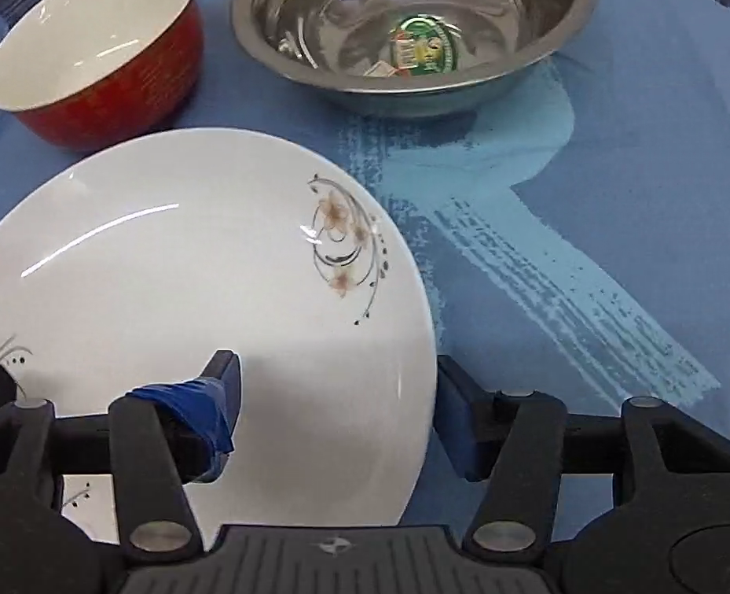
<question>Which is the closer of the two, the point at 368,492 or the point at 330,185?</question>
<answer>the point at 368,492</answer>
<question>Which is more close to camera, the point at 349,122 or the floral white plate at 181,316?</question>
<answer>the floral white plate at 181,316</answer>
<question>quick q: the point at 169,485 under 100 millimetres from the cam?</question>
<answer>yes</answer>
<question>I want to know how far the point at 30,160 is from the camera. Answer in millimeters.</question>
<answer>around 258 millimetres</answer>
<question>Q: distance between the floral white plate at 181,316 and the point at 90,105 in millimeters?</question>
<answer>around 96 millimetres</answer>
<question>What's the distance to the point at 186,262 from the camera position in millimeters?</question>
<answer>around 178 millimetres</answer>
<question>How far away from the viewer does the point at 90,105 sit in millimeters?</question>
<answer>around 199 millimetres</answer>
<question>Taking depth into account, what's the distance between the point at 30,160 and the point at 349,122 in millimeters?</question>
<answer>around 166 millimetres</answer>
